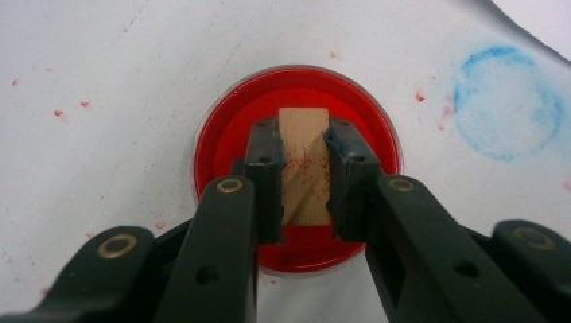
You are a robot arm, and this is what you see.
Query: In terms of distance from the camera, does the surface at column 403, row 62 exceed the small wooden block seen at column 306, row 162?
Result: Yes.
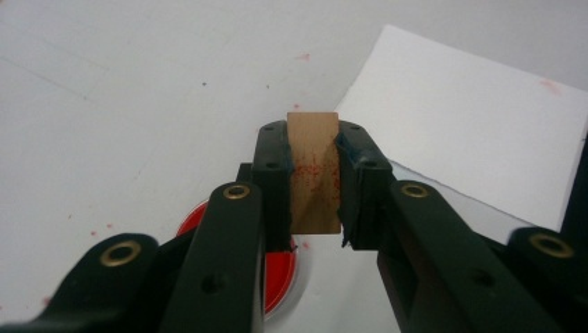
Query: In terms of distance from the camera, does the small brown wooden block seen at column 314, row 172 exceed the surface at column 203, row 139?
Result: No.
